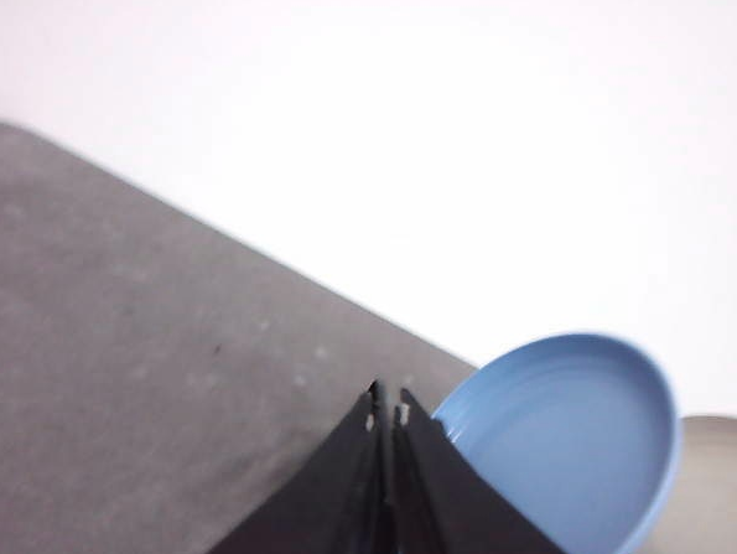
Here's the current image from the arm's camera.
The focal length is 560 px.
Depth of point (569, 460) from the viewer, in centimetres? 37cm
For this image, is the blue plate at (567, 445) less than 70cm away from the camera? yes
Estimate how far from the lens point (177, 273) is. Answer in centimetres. 58cm
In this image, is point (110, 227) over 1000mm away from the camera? no
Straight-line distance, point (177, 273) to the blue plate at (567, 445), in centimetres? 40cm
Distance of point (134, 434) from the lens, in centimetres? 35cm
